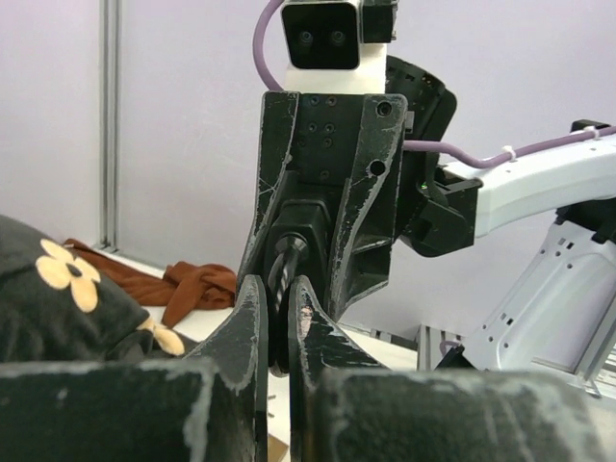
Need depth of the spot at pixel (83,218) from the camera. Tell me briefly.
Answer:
Around 34.2 inches.
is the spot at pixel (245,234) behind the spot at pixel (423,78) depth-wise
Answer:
yes
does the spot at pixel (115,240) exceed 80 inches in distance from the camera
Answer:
no
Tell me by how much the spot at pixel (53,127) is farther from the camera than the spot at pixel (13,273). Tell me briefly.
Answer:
Around 11.3 inches deeper.
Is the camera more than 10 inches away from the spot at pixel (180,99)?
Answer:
yes
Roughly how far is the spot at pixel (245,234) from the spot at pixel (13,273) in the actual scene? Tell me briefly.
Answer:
18.4 inches or so.
